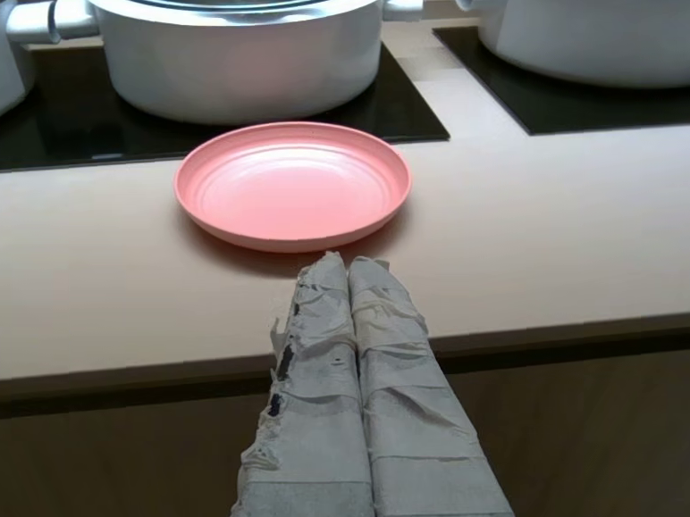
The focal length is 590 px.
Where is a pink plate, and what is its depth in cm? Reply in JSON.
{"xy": [291, 186], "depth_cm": 50.9}
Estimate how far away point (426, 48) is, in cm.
77.6
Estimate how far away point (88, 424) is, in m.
0.387
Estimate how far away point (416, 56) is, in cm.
75.6
